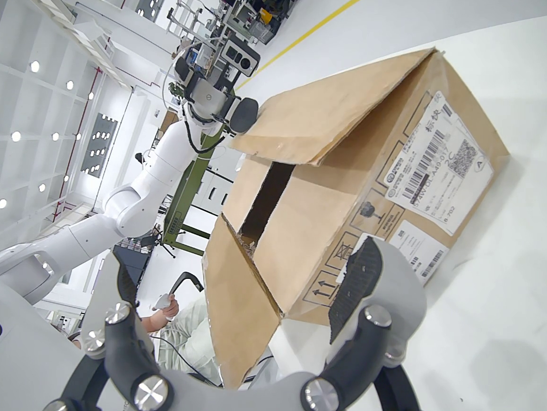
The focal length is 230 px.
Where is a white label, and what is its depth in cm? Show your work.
Location: (439, 174)
Edge pixels: (416, 212), (467, 129)
Apparent size = √((467 - 416)² + (212 - 129)²) = 97 px
True size ≈ 7.8 cm
Distance = focal length · true size / apparent size = 230 · 7.8 / 97 = 18.5 cm
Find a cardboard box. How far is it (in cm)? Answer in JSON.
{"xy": [391, 148], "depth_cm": 15.9}
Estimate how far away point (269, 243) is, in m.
0.245
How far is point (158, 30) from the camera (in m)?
5.066
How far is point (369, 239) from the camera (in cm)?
9.3
